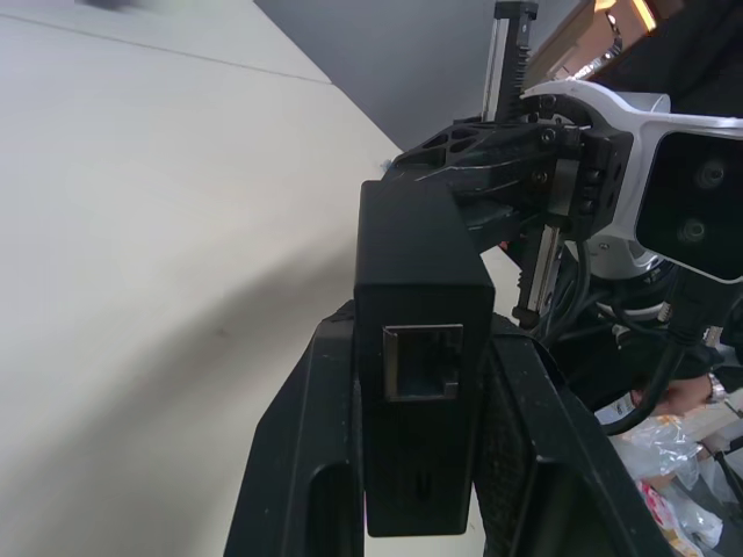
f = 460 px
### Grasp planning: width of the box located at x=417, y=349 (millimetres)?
20mm

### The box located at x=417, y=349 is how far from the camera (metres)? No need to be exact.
Estimated at 0.07m.

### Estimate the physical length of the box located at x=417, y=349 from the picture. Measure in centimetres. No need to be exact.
About 7cm, I think.

